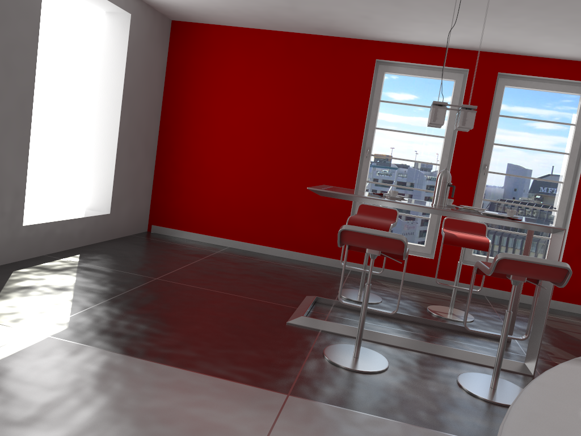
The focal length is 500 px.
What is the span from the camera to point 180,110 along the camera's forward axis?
614 cm

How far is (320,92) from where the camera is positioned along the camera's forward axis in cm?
577

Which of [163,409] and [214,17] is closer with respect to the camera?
[163,409]

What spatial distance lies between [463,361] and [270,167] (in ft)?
10.8

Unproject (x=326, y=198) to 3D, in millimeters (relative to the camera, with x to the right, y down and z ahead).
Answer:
(420, -221, 5860)

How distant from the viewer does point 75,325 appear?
3055mm

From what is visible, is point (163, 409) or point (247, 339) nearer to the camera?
point (163, 409)

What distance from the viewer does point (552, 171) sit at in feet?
17.9

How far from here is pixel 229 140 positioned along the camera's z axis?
605 centimetres

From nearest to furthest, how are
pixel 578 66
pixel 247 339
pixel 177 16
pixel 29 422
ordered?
pixel 29 422 → pixel 247 339 → pixel 578 66 → pixel 177 16

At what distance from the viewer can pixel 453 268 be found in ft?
18.5

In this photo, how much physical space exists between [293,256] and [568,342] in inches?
117

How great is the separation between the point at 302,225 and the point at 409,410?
3506 mm

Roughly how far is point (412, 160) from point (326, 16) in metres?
1.86

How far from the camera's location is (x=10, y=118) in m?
3.87

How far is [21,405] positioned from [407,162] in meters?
4.62

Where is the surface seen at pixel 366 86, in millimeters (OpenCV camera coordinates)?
(851, -1476, 5655)

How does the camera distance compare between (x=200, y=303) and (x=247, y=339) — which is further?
(x=200, y=303)

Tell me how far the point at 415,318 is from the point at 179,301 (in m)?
1.91

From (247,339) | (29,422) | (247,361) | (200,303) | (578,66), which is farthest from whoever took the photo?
(578,66)

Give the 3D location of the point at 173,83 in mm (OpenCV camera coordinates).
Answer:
(-1428, -1635, 6131)

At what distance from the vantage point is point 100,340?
2881mm

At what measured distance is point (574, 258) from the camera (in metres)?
5.35
